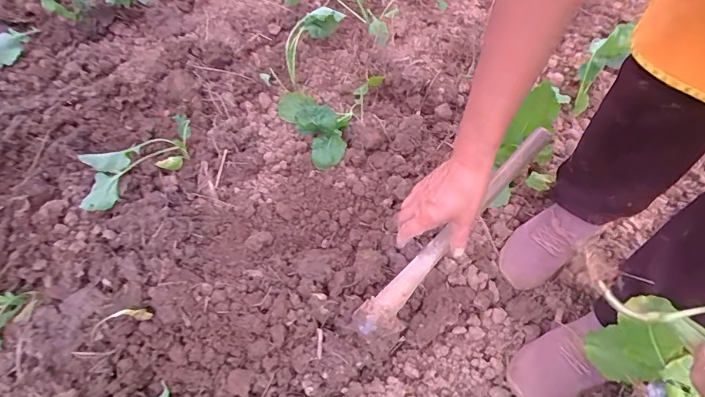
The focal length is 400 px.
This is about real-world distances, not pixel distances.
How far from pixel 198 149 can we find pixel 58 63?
0.47 meters

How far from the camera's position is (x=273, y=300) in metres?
0.62

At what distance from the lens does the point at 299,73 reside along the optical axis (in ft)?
3.31

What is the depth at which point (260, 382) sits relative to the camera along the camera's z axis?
1.825 feet

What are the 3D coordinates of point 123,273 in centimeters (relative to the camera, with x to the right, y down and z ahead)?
(-36.6, 12.0, 63.9)

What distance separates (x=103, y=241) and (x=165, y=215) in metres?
0.11

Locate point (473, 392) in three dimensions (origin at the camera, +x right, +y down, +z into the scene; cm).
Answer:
(17.4, 27.8, 57.4)

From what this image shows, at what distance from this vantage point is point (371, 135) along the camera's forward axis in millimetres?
863

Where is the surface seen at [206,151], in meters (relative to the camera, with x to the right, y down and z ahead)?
(-0.303, -0.098, 0.831)

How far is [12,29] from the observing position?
0.99 metres

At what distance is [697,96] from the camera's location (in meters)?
0.35

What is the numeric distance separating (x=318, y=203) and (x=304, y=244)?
0.09 metres

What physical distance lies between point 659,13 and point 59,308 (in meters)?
0.84

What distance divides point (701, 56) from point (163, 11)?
135.0cm

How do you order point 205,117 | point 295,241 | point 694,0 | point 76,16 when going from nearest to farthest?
point 694,0 → point 295,241 → point 205,117 → point 76,16

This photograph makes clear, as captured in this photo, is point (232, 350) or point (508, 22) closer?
point (508, 22)

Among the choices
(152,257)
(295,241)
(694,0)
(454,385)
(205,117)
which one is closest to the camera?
(694,0)

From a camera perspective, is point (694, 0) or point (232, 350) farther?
point (232, 350)

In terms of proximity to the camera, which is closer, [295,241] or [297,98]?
[295,241]

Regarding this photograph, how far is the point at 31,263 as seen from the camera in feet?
2.29

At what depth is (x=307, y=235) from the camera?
2.533 feet

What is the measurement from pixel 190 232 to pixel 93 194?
184mm

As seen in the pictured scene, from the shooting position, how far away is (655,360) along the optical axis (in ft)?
1.39
